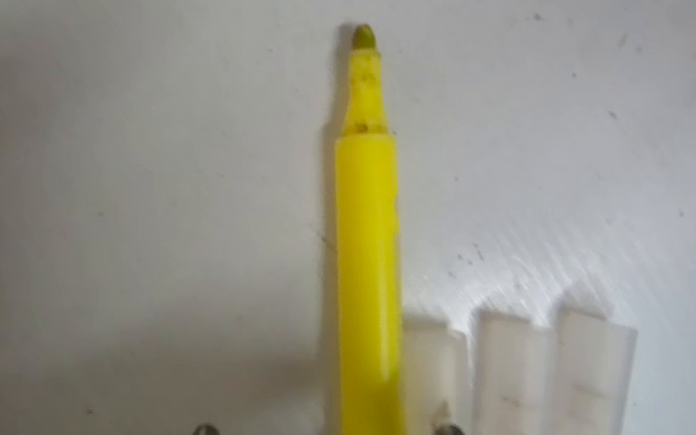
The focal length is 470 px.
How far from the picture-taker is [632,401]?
5.09 inches

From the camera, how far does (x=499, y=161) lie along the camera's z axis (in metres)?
0.12

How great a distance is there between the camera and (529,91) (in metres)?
0.12

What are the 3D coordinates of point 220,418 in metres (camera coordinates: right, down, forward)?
(-0.030, 0.044, 0.111)

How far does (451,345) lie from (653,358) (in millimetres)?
57

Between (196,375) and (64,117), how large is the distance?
0.06 metres

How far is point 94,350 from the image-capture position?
105mm

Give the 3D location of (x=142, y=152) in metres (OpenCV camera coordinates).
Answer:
(-0.048, -0.014, 0.106)

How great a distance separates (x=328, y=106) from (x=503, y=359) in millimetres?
74

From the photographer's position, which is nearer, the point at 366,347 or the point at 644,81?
the point at 366,347

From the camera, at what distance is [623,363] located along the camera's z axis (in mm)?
120

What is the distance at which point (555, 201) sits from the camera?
124 mm

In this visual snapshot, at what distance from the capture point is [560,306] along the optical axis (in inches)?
4.90

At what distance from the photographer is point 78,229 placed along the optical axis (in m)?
0.10

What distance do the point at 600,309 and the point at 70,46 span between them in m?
0.14

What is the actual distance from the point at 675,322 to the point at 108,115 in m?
0.15

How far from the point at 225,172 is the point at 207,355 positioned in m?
0.04

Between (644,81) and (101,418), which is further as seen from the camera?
(644,81)

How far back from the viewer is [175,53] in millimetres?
107

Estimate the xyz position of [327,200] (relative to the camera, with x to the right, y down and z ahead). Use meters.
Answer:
(-0.005, -0.004, 0.114)

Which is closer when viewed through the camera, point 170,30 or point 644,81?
point 170,30
